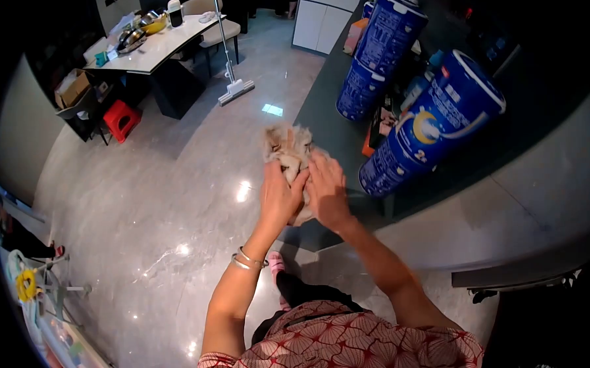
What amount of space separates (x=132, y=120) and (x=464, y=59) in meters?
2.103

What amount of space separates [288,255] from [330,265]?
0.275m

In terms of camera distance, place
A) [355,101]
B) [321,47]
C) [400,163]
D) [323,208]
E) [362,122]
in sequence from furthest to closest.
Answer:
[321,47]
[362,122]
[355,101]
[323,208]
[400,163]

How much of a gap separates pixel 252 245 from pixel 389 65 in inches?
16.60

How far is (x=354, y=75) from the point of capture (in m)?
0.386

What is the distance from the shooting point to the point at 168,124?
1.445 metres

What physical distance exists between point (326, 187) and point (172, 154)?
1.458 m

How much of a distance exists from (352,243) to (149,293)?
1.396 meters

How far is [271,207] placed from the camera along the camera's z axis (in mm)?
330

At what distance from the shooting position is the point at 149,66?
759 mm

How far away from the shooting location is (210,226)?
4.060 ft

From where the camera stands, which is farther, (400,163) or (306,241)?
(306,241)

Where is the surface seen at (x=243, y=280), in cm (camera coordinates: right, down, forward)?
(-8.5, 15.5, 29.5)

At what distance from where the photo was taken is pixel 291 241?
4.094 ft

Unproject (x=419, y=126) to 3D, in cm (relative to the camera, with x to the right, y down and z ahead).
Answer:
(16.9, -7.9, 23.1)

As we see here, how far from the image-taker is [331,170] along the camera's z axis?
39.2cm

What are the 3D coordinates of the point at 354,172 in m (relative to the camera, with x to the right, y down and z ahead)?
(0.139, -0.026, 0.461)

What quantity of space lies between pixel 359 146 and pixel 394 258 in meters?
0.276

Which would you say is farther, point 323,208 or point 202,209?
point 202,209

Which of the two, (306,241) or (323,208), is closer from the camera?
(323,208)

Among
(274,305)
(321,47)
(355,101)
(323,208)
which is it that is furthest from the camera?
(321,47)

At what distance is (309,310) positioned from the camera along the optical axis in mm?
393

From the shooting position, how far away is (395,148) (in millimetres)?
296
